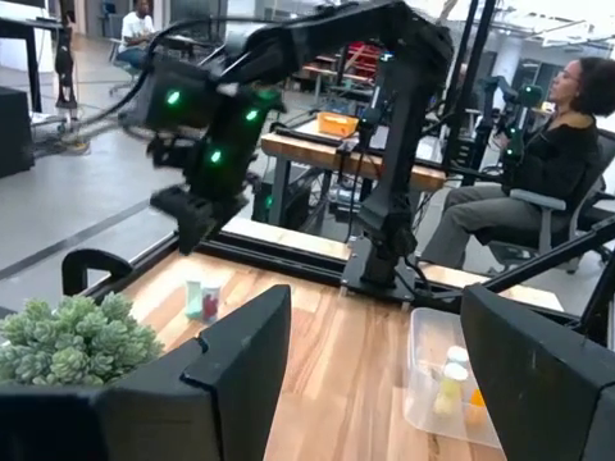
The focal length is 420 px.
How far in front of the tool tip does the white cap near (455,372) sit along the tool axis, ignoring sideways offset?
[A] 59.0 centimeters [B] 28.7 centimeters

B

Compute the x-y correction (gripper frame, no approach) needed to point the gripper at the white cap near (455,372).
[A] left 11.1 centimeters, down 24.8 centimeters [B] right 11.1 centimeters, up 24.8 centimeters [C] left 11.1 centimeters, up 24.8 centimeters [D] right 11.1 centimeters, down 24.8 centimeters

D

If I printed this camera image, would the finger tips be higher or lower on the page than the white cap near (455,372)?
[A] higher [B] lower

A

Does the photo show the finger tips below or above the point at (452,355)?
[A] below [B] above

B

